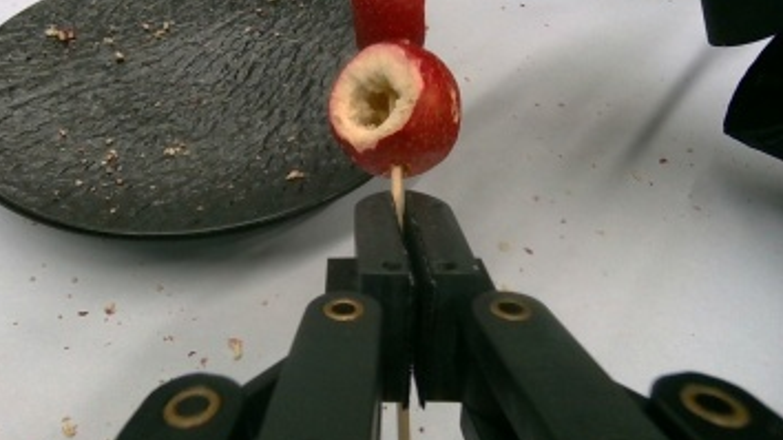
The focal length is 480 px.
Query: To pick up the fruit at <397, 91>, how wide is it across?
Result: 1.1 inches
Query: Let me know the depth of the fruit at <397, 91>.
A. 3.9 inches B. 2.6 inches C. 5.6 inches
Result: A.
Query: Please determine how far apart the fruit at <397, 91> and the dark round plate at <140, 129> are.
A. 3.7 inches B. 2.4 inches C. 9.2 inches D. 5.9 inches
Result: D.
